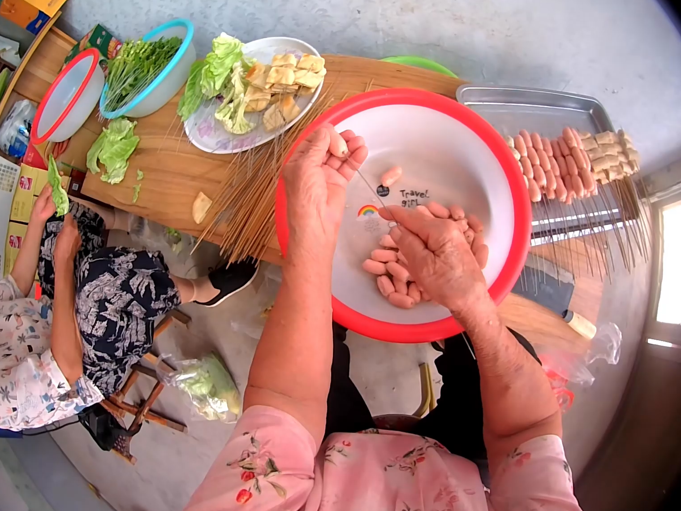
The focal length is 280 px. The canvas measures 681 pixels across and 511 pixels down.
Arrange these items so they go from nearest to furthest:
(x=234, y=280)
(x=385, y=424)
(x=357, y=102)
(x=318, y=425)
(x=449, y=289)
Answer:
1. (x=449, y=289)
2. (x=318, y=425)
3. (x=357, y=102)
4. (x=385, y=424)
5. (x=234, y=280)

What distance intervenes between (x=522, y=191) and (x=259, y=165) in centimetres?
46.1

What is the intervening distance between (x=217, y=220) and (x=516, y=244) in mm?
532

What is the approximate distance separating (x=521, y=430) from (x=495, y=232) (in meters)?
0.294

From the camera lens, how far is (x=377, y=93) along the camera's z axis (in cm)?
37.0

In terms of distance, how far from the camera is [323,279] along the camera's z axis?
0.281 meters

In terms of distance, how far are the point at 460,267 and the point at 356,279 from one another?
0.248 m

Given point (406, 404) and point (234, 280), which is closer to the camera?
point (406, 404)

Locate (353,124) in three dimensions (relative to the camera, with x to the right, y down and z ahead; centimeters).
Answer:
(2.8, -25.1, 48.7)

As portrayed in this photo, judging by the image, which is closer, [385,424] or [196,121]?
[385,424]

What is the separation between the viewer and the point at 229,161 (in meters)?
0.525

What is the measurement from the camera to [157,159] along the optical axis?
560 millimetres

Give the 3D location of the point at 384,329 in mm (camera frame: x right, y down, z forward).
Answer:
(58, 96, 348)

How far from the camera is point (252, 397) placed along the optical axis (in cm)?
25.6

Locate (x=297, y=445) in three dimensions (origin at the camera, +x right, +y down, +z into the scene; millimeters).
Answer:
(-37, 180, 214)

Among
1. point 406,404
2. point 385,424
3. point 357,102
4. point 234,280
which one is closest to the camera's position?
point 357,102

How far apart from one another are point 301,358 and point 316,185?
0.574ft

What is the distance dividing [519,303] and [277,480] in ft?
1.527

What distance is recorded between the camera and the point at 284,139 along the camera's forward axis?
48.3cm

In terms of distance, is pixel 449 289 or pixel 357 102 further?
pixel 357 102

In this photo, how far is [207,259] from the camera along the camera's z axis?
2.897 feet

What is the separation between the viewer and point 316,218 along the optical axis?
0.272 metres

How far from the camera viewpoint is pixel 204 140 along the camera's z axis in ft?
1.735
